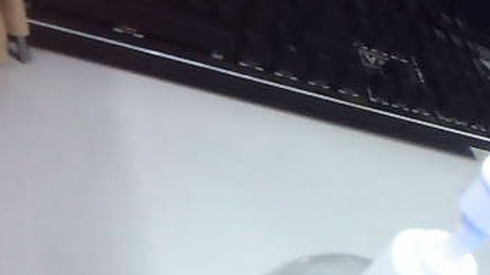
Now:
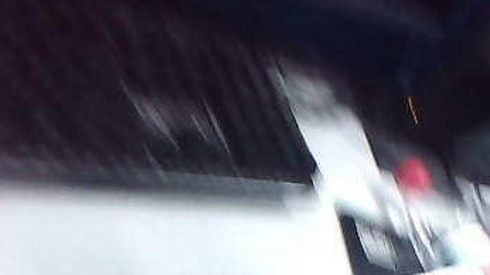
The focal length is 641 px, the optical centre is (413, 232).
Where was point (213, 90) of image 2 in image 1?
[418, 45]
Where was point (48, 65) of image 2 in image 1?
[292, 9]
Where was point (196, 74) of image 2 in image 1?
[404, 31]
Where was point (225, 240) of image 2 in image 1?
[424, 174]
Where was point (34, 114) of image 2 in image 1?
[282, 43]
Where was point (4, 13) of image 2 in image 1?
out of view
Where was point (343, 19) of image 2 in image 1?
out of view
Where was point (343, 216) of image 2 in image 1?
out of view
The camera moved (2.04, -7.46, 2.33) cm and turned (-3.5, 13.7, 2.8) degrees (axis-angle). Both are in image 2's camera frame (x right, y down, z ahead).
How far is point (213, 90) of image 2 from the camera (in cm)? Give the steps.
In image 1: (418, 45)
Lens distortion: small
Without the rotation = (418, 45) rotated by (3.5, -13.7, -2.8) degrees = (250, -1)
Disparity in y = -1 - 90 = -91 px
Pixels from centre = -1 - 232 = -233 px
Depth = (focal length * move down - pixels from centre * move ahead) / disparity = (641 * (-7.46) - (-233) * 2.33) / (-91) = (-4781.86 - (-542.89)) / (-91) = -4238.97 / (-91) = 46.6 cm
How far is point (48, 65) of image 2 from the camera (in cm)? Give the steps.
In image 1: (292, 9)
Lens distortion: small
Without the rotation = (292, 9) rotated by (3.5, -13.7, -2.8) degrees = (104, -46)
Disparity in y = -46 - 65 = -111 px
Pixels from centre = -46 - 232 = -278 px
Depth = (focal length * move down - pixels from centre * move ahead) / disparity = (641 * (-7.46) - (-278) * 2.33) / (-111) = (-4781.86 - (-647.74)) / (-111) = -4134.12 / (-111) = 37.2 cm
